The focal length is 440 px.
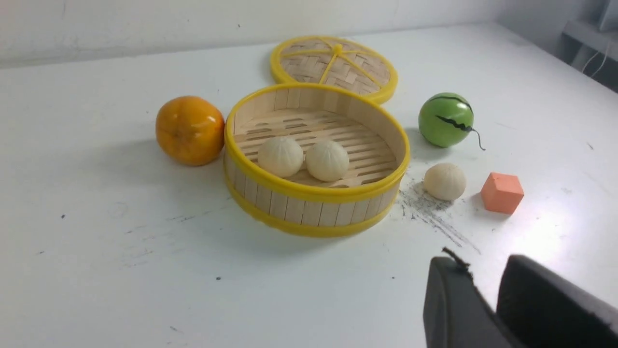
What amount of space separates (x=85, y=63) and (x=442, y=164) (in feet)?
1.802

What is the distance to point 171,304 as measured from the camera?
39.3 cm

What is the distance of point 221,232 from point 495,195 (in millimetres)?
328

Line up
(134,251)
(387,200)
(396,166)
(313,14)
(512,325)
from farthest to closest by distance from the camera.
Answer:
(313,14) → (396,166) → (387,200) → (134,251) → (512,325)

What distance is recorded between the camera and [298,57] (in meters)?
0.707

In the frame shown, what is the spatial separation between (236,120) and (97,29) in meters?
0.304

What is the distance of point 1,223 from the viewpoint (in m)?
0.432

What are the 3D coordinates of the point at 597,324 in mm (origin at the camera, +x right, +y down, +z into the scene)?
(54, 27, 82)

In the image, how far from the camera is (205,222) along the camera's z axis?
0.469 metres

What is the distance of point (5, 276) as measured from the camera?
39.0cm

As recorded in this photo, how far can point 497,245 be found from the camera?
1.657 ft

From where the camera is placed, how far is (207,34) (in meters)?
0.739

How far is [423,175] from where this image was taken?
581mm

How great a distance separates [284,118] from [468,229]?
10.56 inches

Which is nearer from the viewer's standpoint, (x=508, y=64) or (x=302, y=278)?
(x=302, y=278)

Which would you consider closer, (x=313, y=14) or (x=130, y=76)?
(x=130, y=76)

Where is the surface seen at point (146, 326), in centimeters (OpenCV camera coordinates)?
(-14.1, 12.5, 37.5)

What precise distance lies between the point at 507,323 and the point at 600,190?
2.025 ft

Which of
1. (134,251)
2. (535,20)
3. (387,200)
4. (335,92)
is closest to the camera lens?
(134,251)

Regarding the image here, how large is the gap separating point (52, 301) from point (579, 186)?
2.140ft

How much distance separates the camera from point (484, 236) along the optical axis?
0.513 meters

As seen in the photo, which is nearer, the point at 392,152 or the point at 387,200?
the point at 387,200

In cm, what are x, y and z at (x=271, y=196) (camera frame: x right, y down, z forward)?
(-4.1, 1.7, 44.5)
